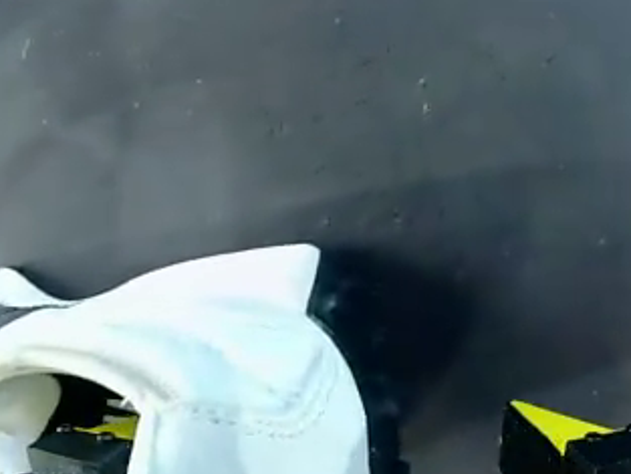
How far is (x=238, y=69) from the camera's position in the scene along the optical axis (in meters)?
0.16

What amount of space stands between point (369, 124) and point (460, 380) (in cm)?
10.4

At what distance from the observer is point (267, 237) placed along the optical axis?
161 millimetres

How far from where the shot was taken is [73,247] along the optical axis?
6.79 inches

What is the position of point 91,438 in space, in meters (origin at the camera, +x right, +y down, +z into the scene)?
(-0.046, 0.040, 0.071)

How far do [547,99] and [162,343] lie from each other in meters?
0.16

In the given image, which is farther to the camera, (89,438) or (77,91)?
(77,91)

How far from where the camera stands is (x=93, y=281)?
0.17 metres

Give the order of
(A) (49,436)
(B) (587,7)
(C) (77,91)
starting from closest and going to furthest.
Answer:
(A) (49,436) → (B) (587,7) → (C) (77,91)

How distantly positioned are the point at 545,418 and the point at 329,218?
0.335ft

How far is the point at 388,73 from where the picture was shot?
0.508 ft

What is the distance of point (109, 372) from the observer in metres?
0.07

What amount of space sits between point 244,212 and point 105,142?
0.244 ft

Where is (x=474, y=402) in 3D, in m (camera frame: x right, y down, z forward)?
(0.062, 0.065, 0.151)

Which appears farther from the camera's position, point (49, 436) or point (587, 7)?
point (587, 7)

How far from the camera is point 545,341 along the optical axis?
5.81 inches

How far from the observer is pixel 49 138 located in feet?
0.57
